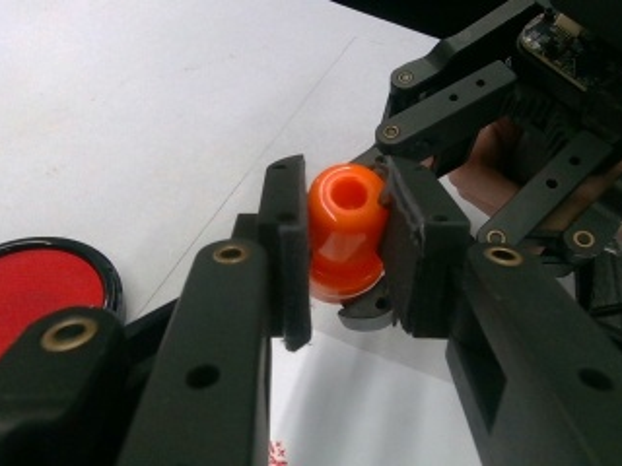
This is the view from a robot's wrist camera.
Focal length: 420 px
Looking through the camera, the orange stamp located at x=346, y=228 is about 97 millimetres away.
The distance from the camera to the point at x=401, y=30 is 412 millimetres.
The estimated depth of the point at x=414, y=140 from the camera is 135 millimetres.
Judging by eye, the point at x=26, y=399 is 47 millimetres from the camera.
Along the camera's viewing axis, the point at x=245, y=65 is 321 millimetres out.
Between the point at x=265, y=123 and the point at x=516, y=115, the one lying at greater depth is the point at x=265, y=123.
